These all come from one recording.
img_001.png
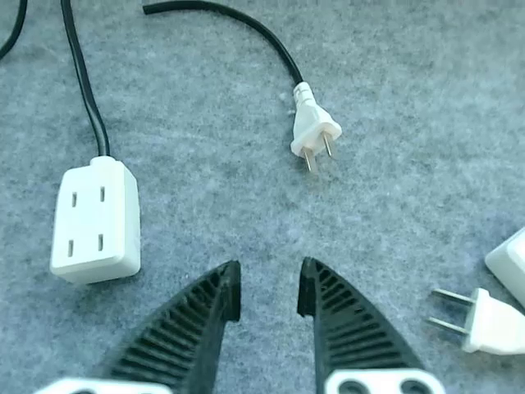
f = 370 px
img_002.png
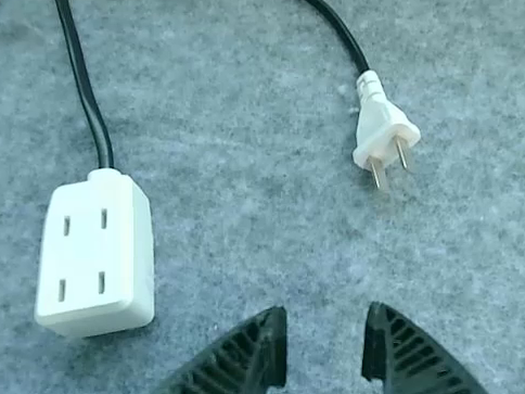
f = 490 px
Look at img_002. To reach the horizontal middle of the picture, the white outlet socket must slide right.
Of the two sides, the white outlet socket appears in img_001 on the left.
